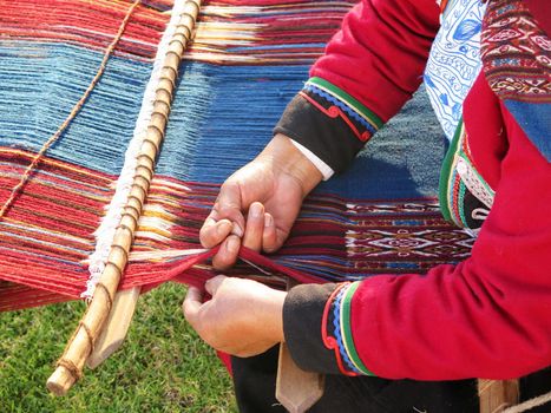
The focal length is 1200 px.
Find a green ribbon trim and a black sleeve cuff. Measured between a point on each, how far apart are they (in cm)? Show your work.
Green ribbon trim: at (348, 329), depth ≈ 116.3 cm
Black sleeve cuff: at (323, 129), depth ≈ 139.6 cm
Difference across the image ≈ 21.0 cm
Depth difference = 139.6 - 116.3 = 23.3 cm
Total distance = sqrt(difference across the image^2 + depth difference^2) = sqrt(21.0^2 + 23.3^2) = 31.4 cm
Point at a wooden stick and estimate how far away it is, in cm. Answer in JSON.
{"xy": [115, 326], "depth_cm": 126.7}
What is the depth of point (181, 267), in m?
1.276
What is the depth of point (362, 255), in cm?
132.5
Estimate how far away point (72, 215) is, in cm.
137.8
